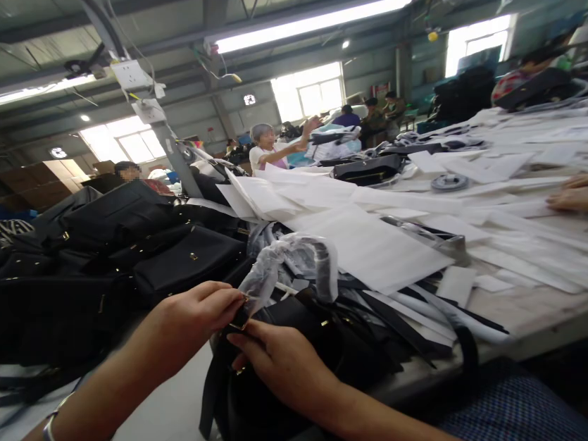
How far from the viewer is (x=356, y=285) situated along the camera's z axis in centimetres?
55.0

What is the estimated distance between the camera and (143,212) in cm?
57.3

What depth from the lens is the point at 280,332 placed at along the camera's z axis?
9.54 inches

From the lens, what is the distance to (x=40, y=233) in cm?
59.7

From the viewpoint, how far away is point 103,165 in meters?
5.493

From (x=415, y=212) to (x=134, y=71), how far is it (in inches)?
40.30

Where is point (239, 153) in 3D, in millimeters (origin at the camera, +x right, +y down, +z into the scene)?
(-1135, -1844, 4423)

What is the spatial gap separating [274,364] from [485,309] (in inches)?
18.09

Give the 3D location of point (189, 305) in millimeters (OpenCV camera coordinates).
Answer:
(-94, 103, 182)

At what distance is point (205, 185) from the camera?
0.867 m

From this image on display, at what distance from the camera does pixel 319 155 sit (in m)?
2.110

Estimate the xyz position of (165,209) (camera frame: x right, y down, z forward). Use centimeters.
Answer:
(-41.0, -4.7, 62.5)

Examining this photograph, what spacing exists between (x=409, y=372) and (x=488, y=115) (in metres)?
2.401

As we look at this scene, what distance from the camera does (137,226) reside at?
1.788 feet

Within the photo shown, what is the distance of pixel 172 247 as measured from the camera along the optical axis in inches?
21.49
